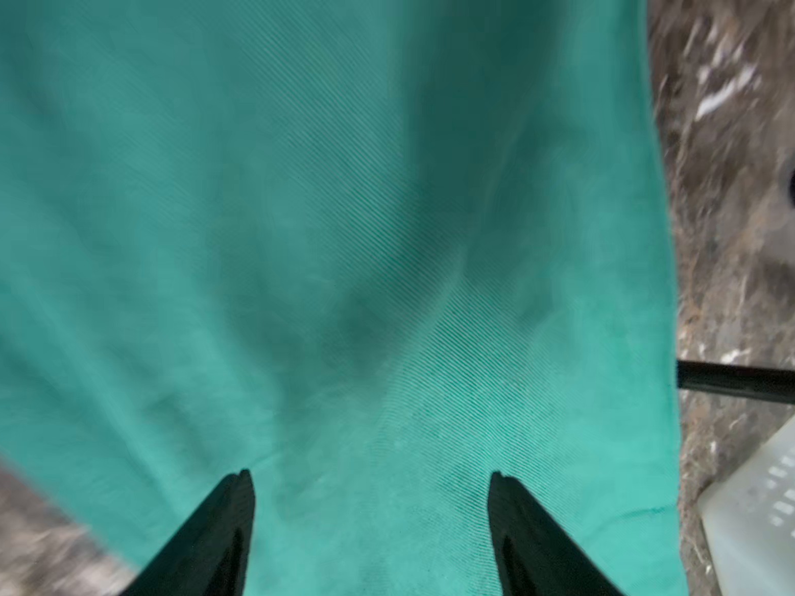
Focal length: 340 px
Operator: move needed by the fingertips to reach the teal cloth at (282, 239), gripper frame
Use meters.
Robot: left by 0.033m, then up by 0.053m, then forward by 0.049m
